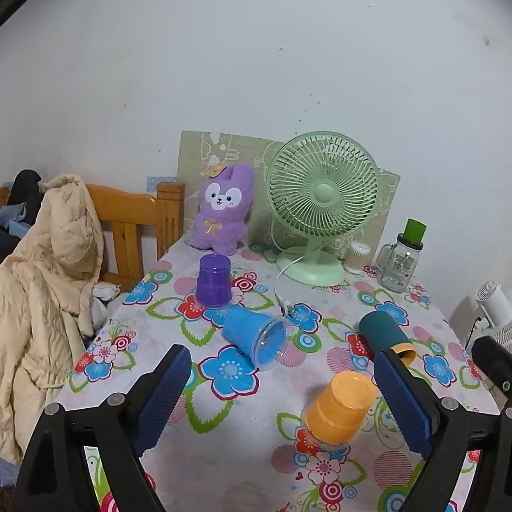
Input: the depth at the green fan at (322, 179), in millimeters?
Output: 419 millimeters
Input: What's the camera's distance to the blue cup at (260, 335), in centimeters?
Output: 30.8 centimeters
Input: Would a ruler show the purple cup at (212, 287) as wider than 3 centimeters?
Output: yep
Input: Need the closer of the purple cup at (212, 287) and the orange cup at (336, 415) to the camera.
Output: the orange cup
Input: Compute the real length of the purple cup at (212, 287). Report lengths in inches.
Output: 3.7 inches
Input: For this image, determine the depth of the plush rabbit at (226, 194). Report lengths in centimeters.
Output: 56.7 centimeters
